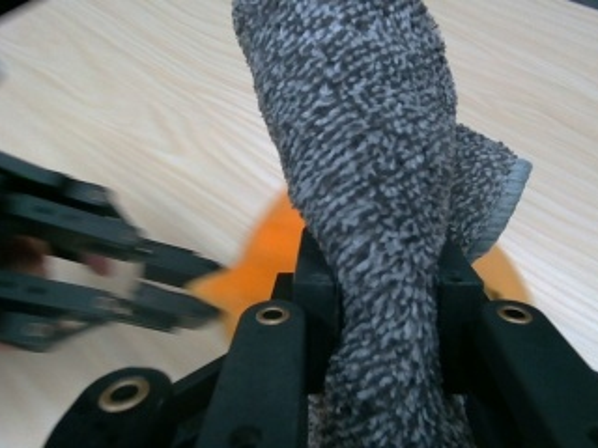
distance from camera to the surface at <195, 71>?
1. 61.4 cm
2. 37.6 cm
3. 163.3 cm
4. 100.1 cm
2.
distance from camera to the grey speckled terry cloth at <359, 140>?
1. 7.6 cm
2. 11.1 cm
1.
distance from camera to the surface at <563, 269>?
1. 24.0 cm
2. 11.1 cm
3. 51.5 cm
1.
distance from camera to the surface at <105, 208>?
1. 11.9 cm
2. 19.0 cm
2.
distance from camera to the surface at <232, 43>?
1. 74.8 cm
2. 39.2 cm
2.
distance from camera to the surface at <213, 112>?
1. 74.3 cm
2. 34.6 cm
2.
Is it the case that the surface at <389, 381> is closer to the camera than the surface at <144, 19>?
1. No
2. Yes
2.
